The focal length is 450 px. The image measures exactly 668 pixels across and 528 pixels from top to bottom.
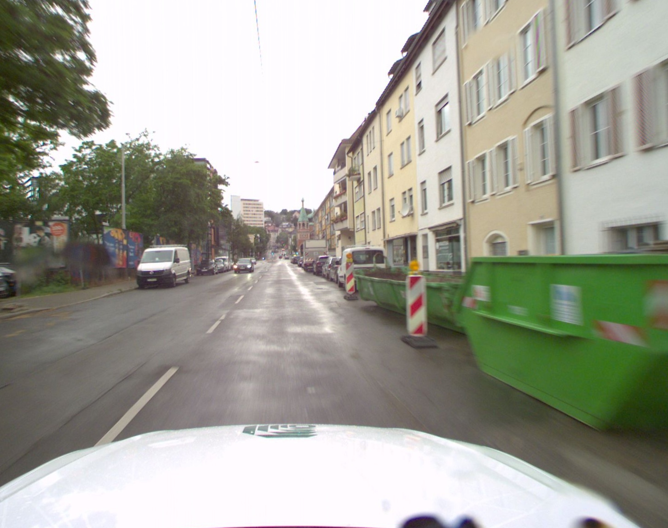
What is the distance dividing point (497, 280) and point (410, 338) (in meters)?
2.53

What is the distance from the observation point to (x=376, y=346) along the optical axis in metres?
7.25

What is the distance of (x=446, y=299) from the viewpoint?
28.5 feet

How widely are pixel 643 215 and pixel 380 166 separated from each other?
23.7 metres

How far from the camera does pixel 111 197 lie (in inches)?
1854

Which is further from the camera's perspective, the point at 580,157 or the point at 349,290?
the point at 349,290

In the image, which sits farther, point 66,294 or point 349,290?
point 66,294

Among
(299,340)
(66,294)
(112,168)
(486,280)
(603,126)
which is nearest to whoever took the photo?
(486,280)

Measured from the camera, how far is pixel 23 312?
39.7 ft

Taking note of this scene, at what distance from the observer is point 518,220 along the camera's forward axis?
51.7 ft

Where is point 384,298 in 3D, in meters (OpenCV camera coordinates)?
(1.26, 0.93, 12.45)

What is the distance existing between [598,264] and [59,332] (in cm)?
913

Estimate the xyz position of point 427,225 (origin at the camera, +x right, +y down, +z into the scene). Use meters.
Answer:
(4.73, -2.00, 24.50)

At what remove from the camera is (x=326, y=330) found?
28.3ft

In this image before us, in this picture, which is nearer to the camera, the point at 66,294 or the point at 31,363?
the point at 31,363

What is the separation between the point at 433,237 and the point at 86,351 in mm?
19425

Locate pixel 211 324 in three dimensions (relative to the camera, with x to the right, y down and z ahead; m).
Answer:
(-2.70, 1.30, 9.42)

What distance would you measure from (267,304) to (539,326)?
9573mm

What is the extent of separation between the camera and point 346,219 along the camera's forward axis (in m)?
50.8

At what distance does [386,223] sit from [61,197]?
34.3m

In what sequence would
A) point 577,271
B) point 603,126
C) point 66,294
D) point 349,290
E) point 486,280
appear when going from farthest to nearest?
1. point 66,294
2. point 349,290
3. point 603,126
4. point 486,280
5. point 577,271

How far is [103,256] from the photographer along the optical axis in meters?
25.1

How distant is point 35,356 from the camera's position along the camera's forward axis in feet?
20.5
